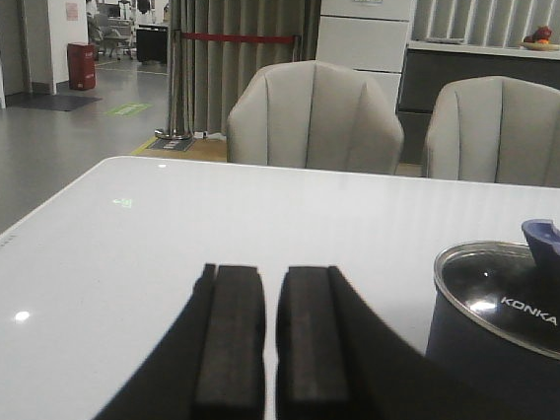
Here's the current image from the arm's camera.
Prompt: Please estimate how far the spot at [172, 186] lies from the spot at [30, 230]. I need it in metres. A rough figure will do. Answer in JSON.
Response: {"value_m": 0.26}

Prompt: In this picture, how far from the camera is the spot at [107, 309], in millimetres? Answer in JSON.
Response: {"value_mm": 460}

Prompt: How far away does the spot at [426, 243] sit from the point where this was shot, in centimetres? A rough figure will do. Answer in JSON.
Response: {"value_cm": 65}

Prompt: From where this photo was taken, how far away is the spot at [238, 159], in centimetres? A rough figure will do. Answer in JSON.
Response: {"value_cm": 130}

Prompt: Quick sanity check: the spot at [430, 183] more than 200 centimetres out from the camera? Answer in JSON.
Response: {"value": false}

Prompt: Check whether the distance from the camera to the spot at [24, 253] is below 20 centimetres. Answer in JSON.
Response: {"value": false}

